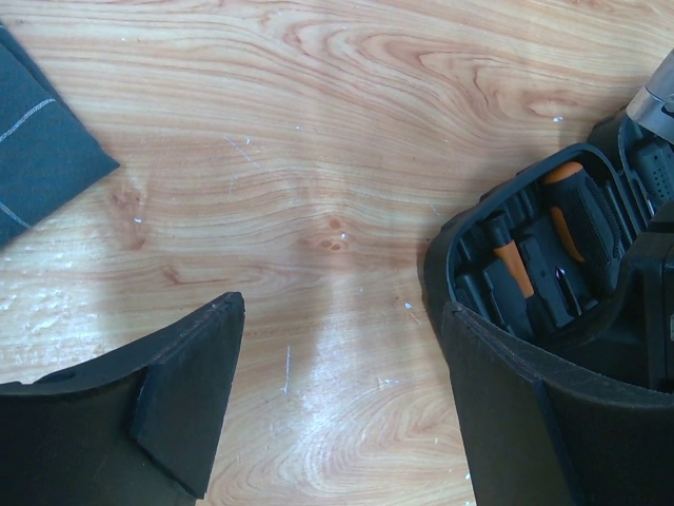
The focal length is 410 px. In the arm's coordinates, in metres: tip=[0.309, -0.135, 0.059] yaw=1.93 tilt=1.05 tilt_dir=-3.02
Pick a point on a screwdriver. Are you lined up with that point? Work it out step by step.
Screwdriver: pixel (583, 218)
Going straight down, the gripper lands at: (301, 307)
Gap right in the image ≈ 0.154 m
Gap up in the image ≈ 0.054 m
Image right, in the arm's axes = (cos(yaw), sin(yaw)) = (cos(1.93), sin(1.93)) = (-0.352, 0.936)
Image up, in the arm's axes = (-sin(yaw), cos(yaw)) = (-0.936, -0.352)
Move = gap right · image right + gap up · image up = 0.154 · (-0.352, 0.936) + 0.054 · (-0.936, -0.352) = (-0.105, 0.125) m
Goal = tip + move = (0.309, -0.135) + (-0.105, 0.125) = (0.204, -0.010) m
Length of the move = √((-0.105)² + 0.125²) = 0.163 m
Lined up (within 0.02 m)? 0.163 ≥ 0.02, so no
